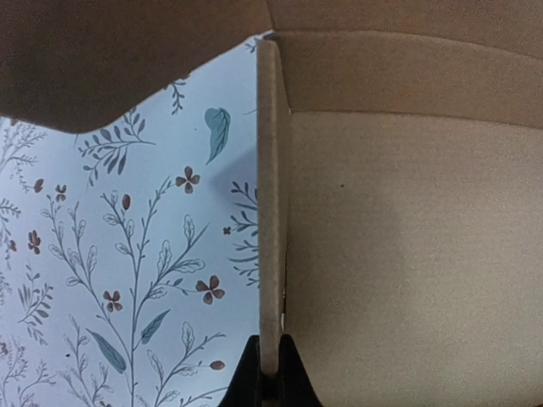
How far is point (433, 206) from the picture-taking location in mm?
110

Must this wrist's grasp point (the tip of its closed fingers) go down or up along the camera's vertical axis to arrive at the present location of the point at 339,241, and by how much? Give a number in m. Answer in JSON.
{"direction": "up", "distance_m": 0.035}

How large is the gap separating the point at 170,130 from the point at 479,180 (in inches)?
6.00

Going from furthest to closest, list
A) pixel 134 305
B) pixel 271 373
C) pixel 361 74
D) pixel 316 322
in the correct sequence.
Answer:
pixel 134 305 → pixel 316 322 → pixel 361 74 → pixel 271 373

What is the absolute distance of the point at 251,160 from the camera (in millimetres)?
134

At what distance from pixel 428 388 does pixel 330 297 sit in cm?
7.4

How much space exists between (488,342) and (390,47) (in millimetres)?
141

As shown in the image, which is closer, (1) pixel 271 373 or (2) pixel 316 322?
(1) pixel 271 373

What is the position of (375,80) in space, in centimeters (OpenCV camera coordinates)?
(4.0, -4.5, 9.8)

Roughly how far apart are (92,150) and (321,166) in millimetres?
131

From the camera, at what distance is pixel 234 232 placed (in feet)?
0.439

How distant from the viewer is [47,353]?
0.492 feet

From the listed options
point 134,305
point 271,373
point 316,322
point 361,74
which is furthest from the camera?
point 134,305

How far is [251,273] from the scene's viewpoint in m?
0.132

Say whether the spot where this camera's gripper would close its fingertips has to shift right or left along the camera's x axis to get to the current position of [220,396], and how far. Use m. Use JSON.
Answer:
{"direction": "left", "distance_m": 0.027}

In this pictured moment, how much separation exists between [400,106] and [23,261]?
0.834ft

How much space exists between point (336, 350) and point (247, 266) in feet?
0.186

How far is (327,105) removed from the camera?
116mm

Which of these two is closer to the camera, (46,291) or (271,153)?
(271,153)

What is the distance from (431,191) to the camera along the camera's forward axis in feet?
0.362

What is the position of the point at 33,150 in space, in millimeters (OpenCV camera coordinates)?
(-169, -35, 158)

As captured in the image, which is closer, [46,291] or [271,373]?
[271,373]

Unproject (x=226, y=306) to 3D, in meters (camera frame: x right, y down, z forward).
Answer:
(-0.020, 0.052, 0.132)

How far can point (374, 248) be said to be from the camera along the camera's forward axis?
0.375 ft

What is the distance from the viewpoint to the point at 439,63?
0.083 metres

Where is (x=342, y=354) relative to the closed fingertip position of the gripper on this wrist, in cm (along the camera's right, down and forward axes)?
(3.3, 1.7, 2.2)

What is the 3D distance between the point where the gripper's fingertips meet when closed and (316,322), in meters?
0.032
